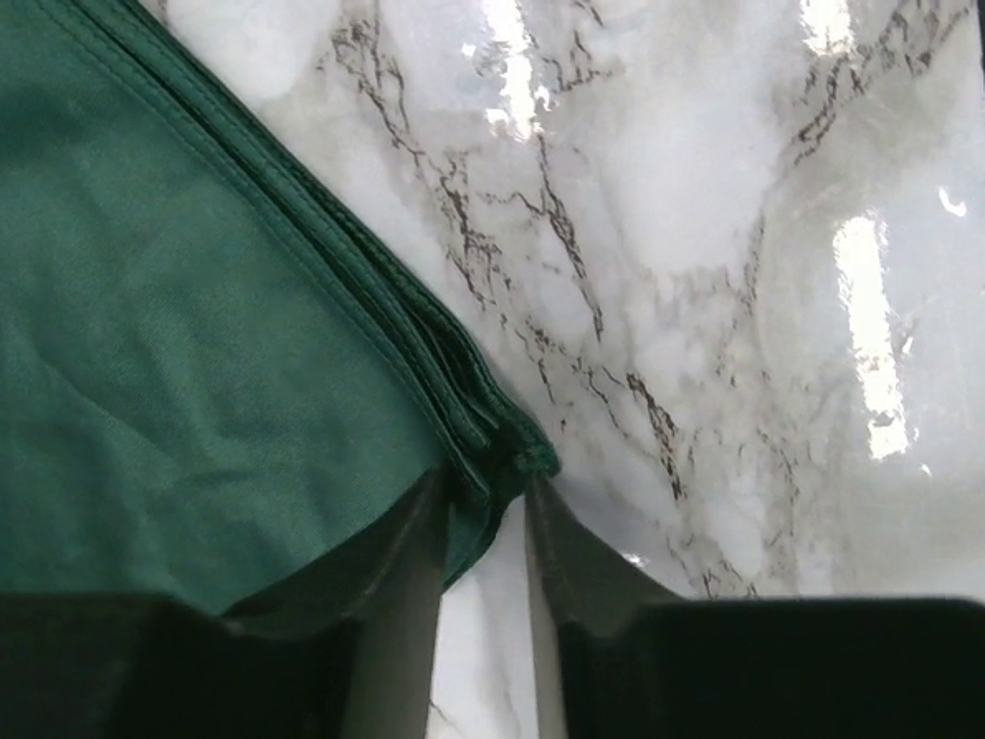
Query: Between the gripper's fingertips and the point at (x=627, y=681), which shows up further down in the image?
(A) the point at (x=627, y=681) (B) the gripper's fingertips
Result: A
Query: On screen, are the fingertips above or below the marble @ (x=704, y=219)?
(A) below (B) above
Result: A
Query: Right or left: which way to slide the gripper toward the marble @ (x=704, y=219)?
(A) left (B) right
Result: B
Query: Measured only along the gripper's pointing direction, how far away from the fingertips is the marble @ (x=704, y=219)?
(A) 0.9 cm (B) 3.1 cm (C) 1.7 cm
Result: B
